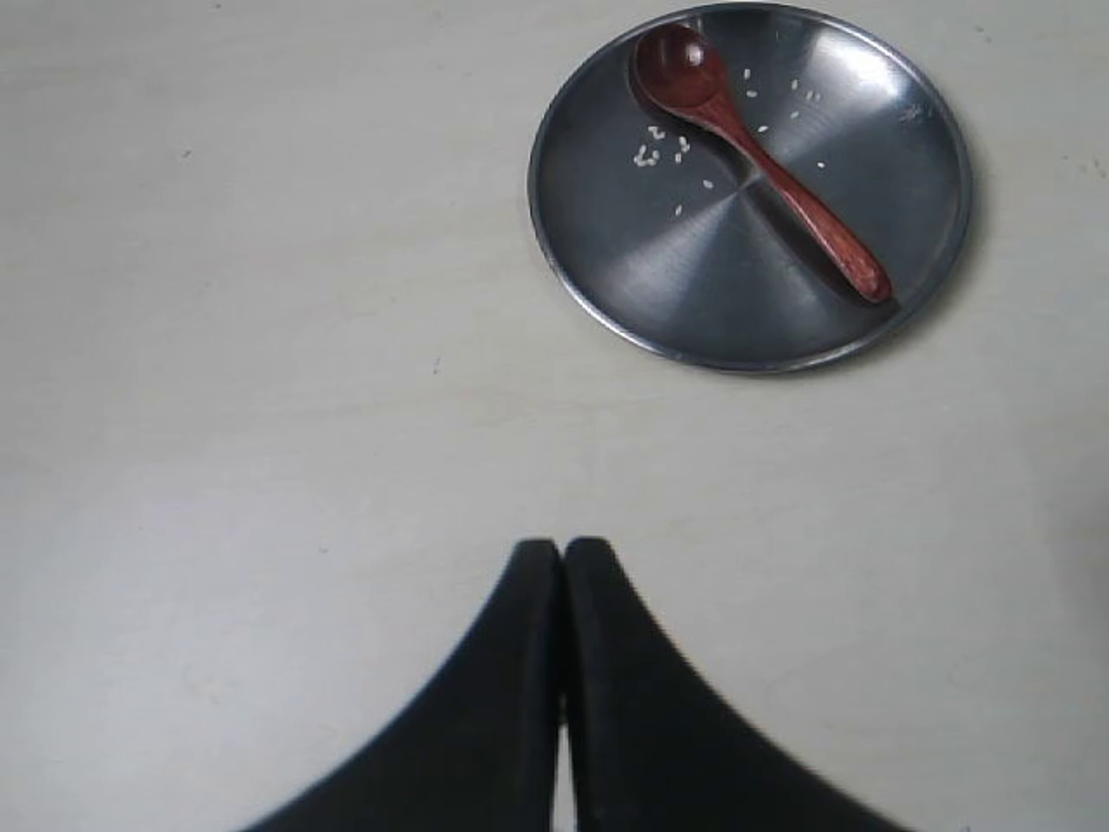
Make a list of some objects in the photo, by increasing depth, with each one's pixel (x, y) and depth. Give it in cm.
- dark metal plate: [655, 227]; 40.7 cm
- red wooden spoon: [674, 66]; 43.1 cm

